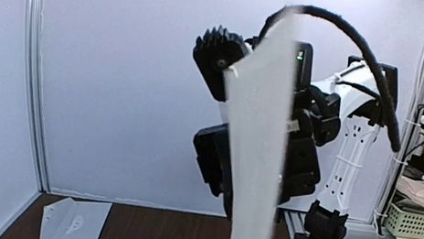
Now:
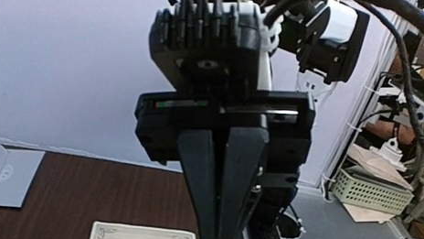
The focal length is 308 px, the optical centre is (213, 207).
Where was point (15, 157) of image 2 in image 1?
[85, 209]
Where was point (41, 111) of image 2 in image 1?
[106, 166]
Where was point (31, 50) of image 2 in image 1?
[93, 111]
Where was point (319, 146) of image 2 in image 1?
[369, 183]
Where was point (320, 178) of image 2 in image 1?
[372, 214]
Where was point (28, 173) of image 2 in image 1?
[97, 223]
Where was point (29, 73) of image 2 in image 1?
[93, 132]
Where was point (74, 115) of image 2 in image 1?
[137, 169]
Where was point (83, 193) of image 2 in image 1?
out of view
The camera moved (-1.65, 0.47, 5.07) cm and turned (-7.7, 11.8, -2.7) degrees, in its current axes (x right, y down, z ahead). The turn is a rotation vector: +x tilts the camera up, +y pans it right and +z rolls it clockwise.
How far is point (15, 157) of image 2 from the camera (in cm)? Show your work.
In image 1: (85, 209)
Lens distortion: too large to triangulate
Depth ≈ 61.6 cm
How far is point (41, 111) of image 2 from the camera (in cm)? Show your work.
In image 1: (106, 166)
Lens distortion: too large to triangulate
Depth ≈ 66.5 cm
